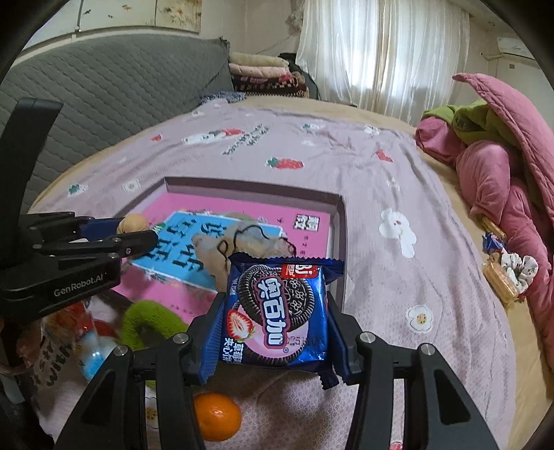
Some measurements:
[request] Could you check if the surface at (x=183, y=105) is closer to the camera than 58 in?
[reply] Yep.
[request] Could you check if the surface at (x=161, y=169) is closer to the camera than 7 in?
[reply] Nope.
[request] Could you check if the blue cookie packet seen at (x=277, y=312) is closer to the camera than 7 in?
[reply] Yep.
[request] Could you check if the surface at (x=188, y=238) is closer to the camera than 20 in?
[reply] Yep.
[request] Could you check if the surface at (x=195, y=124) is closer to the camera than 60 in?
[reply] Yep.
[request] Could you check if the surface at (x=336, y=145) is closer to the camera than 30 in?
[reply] Yep.
